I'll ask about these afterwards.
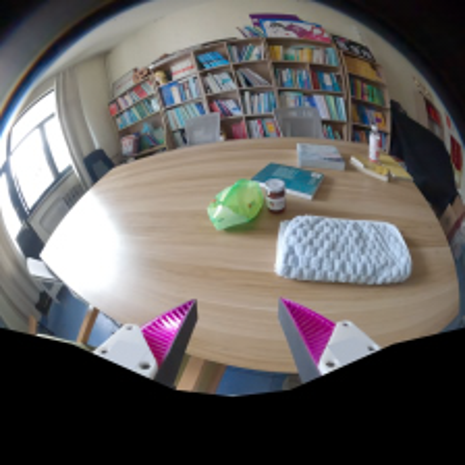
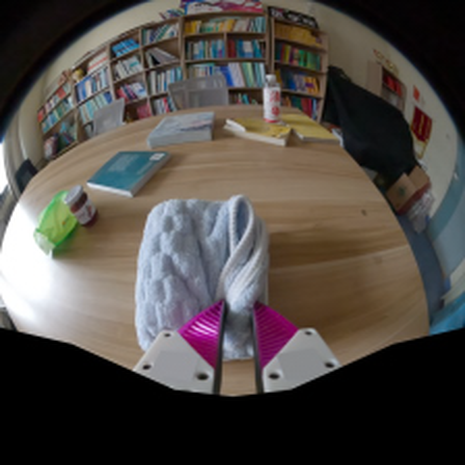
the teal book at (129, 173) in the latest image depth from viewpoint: 0.399 m
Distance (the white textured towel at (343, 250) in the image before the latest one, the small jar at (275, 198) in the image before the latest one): 0.232 m
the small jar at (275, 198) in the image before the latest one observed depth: 0.487 m
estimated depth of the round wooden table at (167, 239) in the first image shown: 0.544 m
